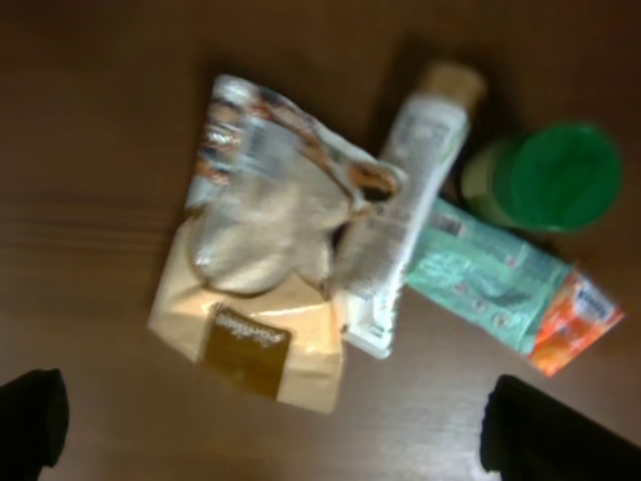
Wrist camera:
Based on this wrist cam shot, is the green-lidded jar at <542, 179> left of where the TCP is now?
No

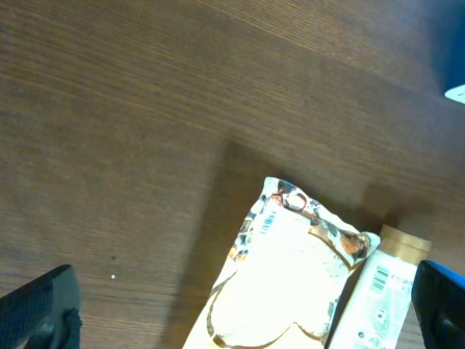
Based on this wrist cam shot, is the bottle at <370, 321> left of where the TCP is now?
No

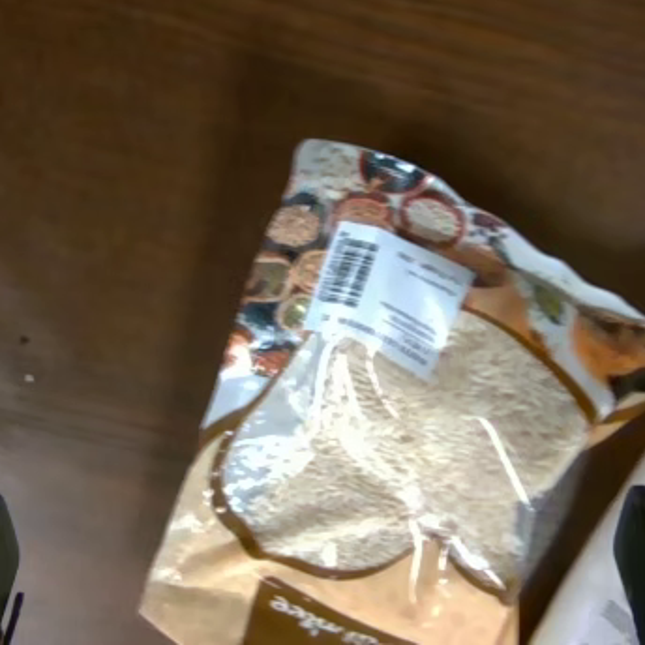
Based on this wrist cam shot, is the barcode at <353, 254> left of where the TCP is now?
No

